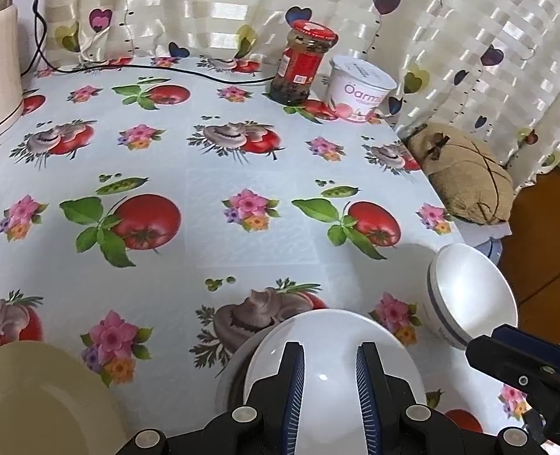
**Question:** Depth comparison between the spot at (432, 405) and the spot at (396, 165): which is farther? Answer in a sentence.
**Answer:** The farther one is the spot at (396, 165).

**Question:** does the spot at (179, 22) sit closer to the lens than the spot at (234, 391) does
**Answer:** no

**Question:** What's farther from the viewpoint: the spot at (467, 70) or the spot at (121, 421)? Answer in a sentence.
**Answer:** The farther one is the spot at (467, 70).

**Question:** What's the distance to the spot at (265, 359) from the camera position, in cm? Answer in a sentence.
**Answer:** It's roughly 16 cm from the lens.

